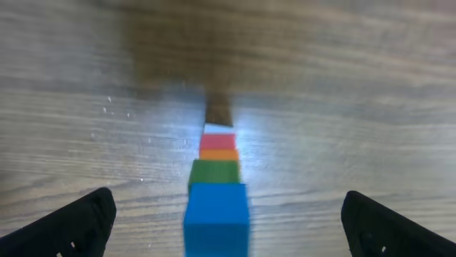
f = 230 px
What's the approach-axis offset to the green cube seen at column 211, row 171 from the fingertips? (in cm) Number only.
3

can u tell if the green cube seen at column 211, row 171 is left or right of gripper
left

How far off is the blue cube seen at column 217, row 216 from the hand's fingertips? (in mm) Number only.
8

